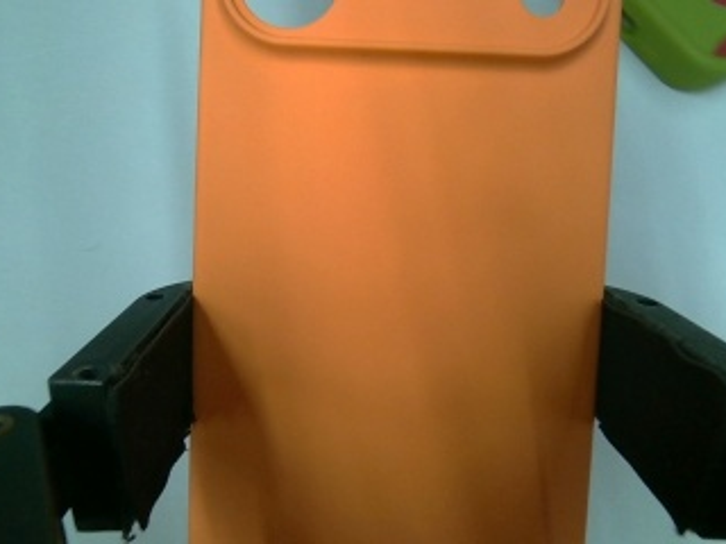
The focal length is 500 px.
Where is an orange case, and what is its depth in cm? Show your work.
Location: (407, 119)
Edges: (195, 267), (601, 275)
Size in the image = √((601 - 195)² + (275 - 267)²) = 406 px
Real size ≈ 6.6 cm
Depth = focal length × real size / size in the image = 500 × 6.6 / 406 = 8.1 cm
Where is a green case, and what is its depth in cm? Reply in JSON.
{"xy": [697, 39], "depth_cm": 15.3}
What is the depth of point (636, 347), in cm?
7.3
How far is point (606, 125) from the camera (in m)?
0.079
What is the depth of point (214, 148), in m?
0.078
